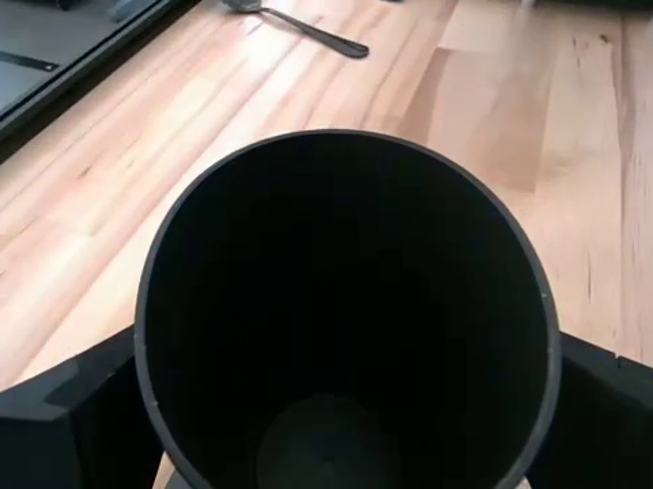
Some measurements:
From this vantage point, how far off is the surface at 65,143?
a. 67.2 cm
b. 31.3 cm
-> b.
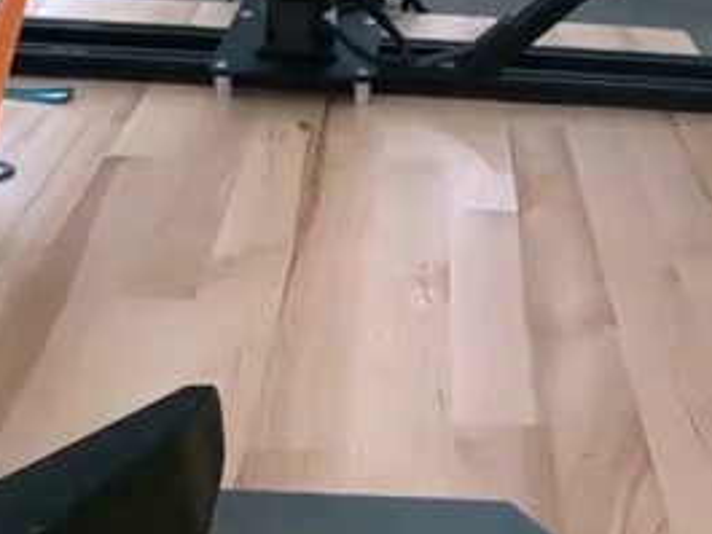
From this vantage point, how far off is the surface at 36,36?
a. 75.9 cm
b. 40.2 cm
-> a.
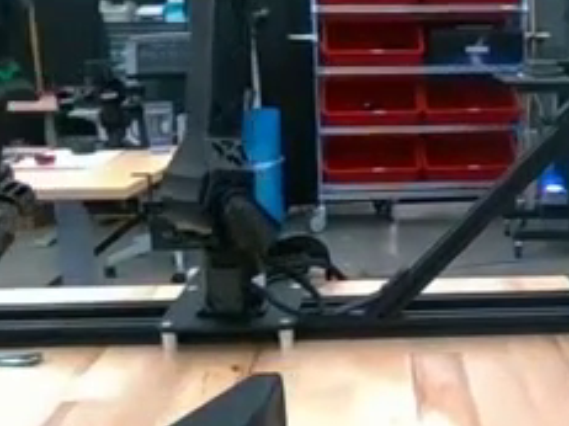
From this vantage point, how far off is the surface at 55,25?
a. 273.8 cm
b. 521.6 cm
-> b.
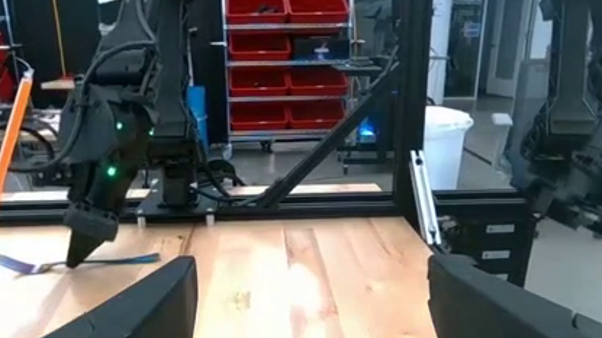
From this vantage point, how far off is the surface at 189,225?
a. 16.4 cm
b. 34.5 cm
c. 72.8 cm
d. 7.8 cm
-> c.
